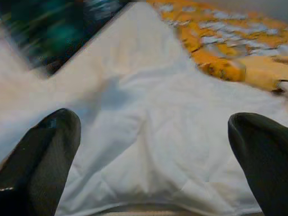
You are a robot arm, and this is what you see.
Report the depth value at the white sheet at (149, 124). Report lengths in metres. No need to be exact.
0.42 metres or so.
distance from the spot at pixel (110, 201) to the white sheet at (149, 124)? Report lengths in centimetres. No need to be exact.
Straight line: 14 centimetres.
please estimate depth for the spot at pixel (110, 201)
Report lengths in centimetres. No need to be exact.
The spot at pixel (110, 201) sits about 35 centimetres away.
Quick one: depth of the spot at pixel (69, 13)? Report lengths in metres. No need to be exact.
About 0.26 metres.
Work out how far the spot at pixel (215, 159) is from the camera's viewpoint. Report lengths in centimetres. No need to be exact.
40 centimetres.
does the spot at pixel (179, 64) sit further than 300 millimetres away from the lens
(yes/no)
yes
